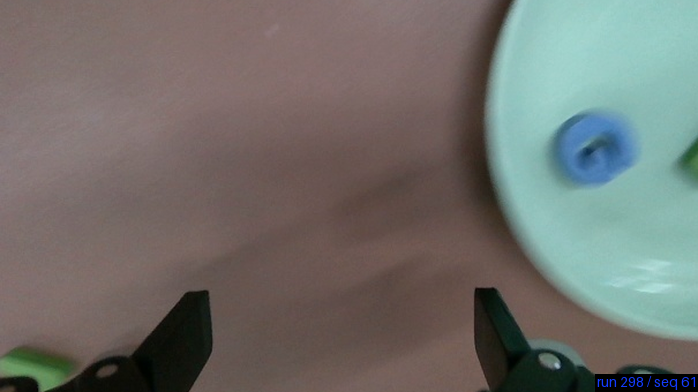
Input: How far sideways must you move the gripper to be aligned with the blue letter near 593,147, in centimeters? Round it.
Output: 11 centimeters right
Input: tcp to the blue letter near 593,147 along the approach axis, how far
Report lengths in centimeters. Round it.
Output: 3 centimeters
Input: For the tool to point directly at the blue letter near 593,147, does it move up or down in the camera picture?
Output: Up
